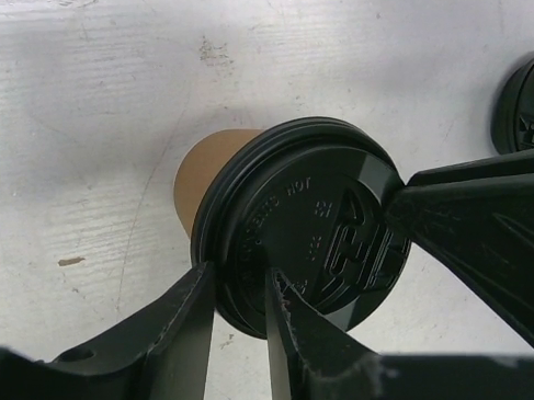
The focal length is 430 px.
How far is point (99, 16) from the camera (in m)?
0.193
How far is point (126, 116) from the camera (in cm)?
21.1
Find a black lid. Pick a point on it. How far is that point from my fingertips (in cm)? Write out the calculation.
Where the fingertips would meet: at (238, 274), depth ≈ 14.9 cm
Black lid: at (293, 204), depth ≈ 14.8 cm
Forward = object depth - fingertip depth = 14.8 - 14.9 = -0.1 cm
Right of the fingertips ≈ 1.9 cm
Down from the fingertips ≈ -2.4 cm
Total distance = √(forward² + right² + down²) = √((-0.1)² + 1.9² + (-2.4)²) = 3.1 cm
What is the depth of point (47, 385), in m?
0.038
